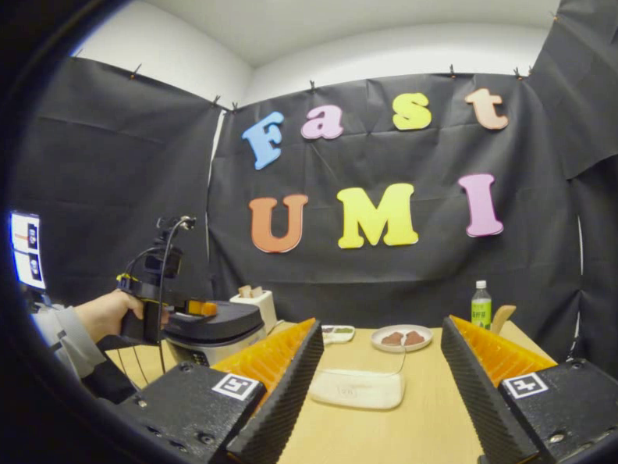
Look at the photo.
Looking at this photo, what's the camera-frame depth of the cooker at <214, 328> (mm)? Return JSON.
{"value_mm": 469}
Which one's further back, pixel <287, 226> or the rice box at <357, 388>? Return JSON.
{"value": "pixel <287, 226>"}
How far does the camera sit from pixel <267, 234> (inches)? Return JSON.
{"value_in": 47.1}
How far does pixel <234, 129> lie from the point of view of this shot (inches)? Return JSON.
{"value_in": 55.2}
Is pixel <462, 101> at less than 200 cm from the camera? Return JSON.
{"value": true}
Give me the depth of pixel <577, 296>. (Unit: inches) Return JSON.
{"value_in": 21.8}
